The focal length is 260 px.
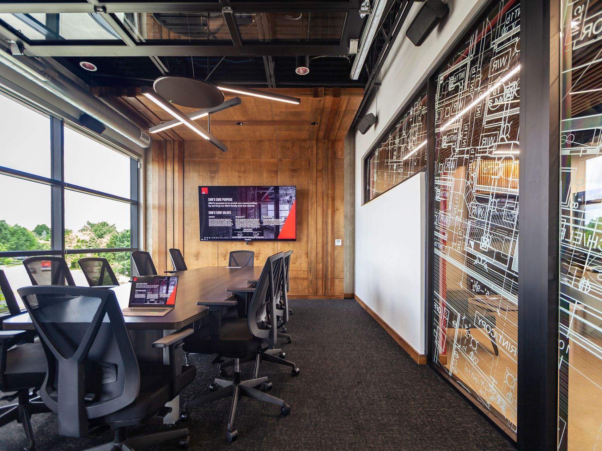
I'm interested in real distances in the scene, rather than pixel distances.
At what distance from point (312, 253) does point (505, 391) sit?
4.59 metres

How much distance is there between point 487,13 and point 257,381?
3.32 m

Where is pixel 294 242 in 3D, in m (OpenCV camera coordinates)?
(-0.15, 0.40, 6.19)

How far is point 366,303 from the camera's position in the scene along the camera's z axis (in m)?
5.07

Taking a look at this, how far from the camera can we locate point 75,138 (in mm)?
4453

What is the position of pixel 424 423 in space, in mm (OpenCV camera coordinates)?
(872, 1406, 1900)

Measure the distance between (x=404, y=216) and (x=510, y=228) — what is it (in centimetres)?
152

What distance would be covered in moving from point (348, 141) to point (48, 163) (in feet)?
18.7

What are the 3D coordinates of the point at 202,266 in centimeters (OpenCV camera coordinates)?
(-231, 95, 616)

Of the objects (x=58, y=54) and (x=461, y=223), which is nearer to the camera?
(x=461, y=223)

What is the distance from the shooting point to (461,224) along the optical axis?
2.20m

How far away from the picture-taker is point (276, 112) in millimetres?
4728

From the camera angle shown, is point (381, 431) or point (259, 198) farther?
point (259, 198)

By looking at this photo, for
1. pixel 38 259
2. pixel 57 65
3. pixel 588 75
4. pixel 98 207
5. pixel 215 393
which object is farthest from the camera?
pixel 98 207

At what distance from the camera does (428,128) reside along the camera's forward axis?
2.76 meters

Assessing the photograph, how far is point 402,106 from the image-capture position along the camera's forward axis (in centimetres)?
335

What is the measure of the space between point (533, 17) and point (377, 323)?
3.87m

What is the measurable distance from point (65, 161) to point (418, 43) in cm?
527

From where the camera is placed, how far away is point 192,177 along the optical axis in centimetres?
619

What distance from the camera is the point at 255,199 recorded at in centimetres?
604

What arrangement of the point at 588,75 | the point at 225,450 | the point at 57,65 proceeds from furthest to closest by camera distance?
the point at 57,65, the point at 225,450, the point at 588,75

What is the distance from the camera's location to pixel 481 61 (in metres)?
2.03

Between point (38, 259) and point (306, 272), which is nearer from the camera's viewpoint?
point (38, 259)
